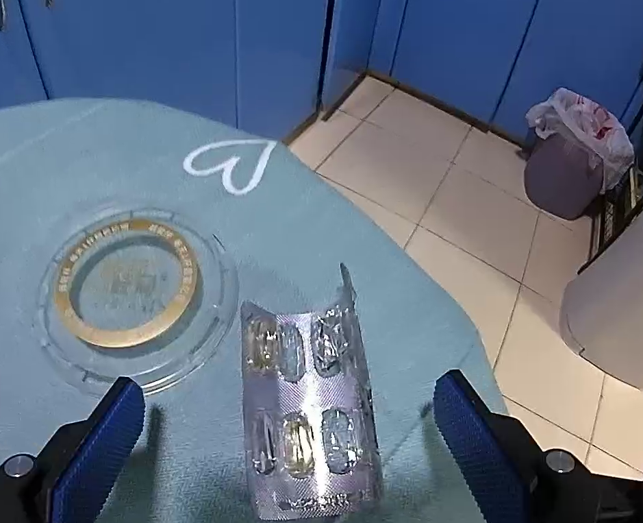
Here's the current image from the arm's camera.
Q: Which is the far one, the grey bin at (562, 176) or the silver blister pack at (309, 400)?
A: the grey bin
Q: How far apart are the point at (384, 210) and the silver blister pack at (309, 400) in real space, point to point? Round it.
A: 92 centimetres
Q: I'd like the distance from the camera to the round bench at (125, 127). Round it.
A: 21 centimetres
